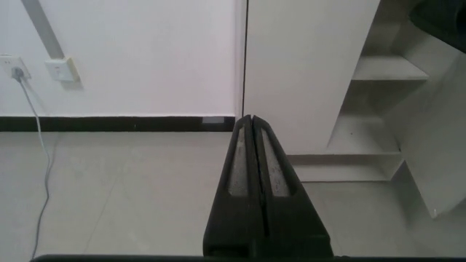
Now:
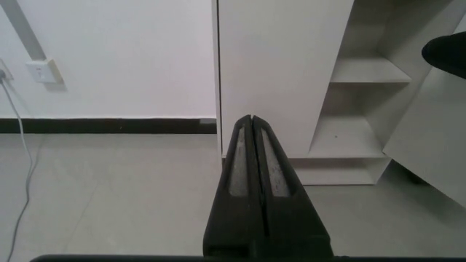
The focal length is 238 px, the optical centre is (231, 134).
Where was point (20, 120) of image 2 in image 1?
[38, 118]
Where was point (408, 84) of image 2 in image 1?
[425, 82]
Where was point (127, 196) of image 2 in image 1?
[145, 193]
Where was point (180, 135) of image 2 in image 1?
[195, 133]
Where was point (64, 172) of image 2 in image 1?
[81, 170]
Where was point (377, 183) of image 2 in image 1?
[392, 180]
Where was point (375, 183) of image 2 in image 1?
[390, 179]
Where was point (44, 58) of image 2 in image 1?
[62, 57]
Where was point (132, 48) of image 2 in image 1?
[150, 47]
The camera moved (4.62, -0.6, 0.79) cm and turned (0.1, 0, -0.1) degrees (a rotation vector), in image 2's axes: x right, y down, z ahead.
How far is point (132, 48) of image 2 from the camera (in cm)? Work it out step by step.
In image 1: (150, 47)
Lens distortion: small
With the camera's turn undone = (150, 47) rotated by (-0.1, 0, 0.1) degrees = (150, 47)
Disparity in x = 150 - 132 = 18 px
Pixels from centre = 150 - 231 = -81 px
Depth = (focal length * move right - pixels from centre * move ahead) / disparity = (238 * 4.62 - (-81) * 0.79) / 18 = (1099.56 - (-63.99)) / 18 = 1163.55 / 18 = 64.6 cm
